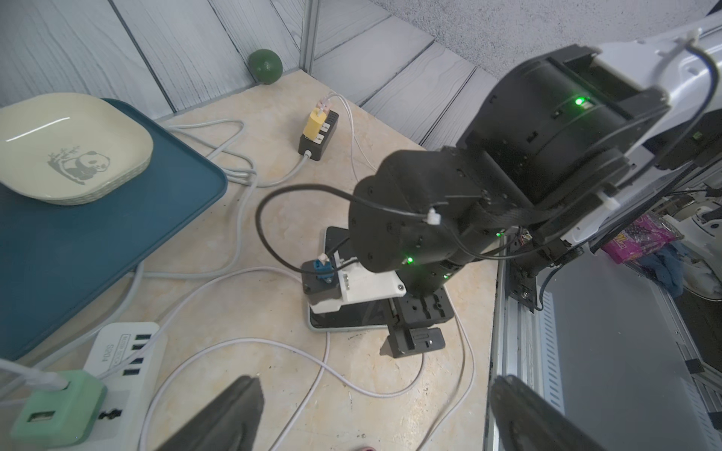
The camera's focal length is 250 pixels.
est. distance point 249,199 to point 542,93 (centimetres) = 40.2
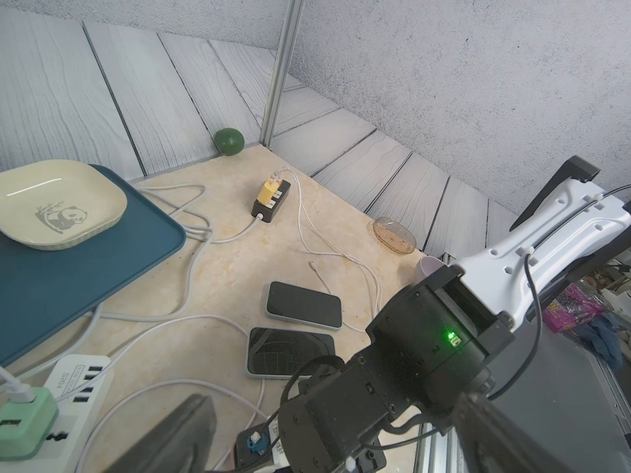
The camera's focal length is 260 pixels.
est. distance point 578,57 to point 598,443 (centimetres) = 76.1
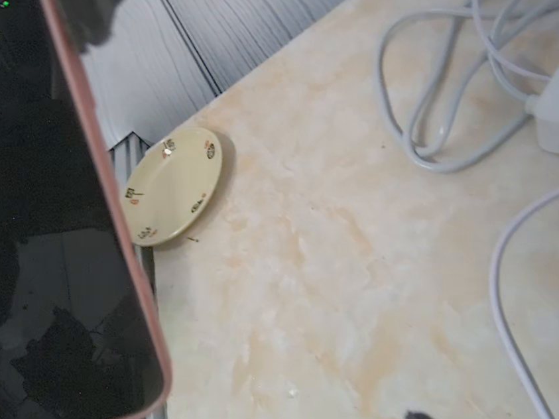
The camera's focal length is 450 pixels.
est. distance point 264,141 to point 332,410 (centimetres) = 24.2
